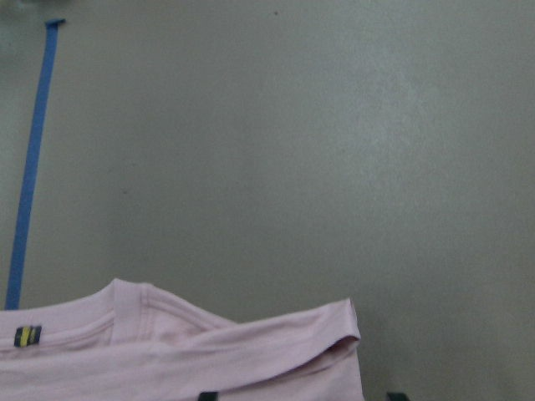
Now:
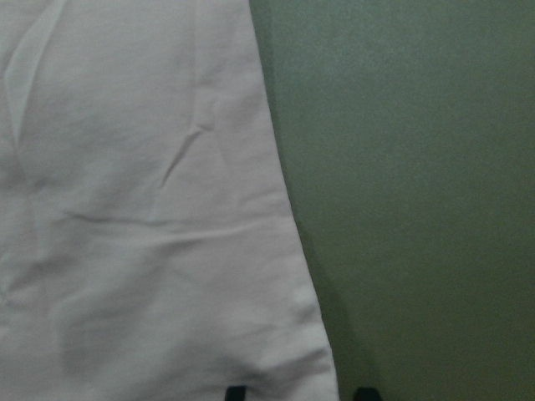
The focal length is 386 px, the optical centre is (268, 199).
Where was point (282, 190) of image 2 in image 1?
out of view
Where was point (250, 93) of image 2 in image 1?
out of view
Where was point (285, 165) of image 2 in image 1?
out of view
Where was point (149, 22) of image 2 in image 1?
out of view
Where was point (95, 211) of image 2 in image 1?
out of view
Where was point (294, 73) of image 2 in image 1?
out of view
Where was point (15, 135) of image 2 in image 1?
out of view
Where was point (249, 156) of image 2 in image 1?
out of view
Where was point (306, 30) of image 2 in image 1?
out of view
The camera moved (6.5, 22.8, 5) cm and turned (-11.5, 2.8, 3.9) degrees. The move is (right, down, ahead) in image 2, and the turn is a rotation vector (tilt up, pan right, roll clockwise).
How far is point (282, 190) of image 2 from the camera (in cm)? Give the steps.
Match in image 1: out of view, so can't triangulate
Estimated depth ≈ 15.5 cm
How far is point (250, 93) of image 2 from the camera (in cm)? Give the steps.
Match in image 1: out of view, so can't triangulate
Estimated depth ≈ 16.1 cm
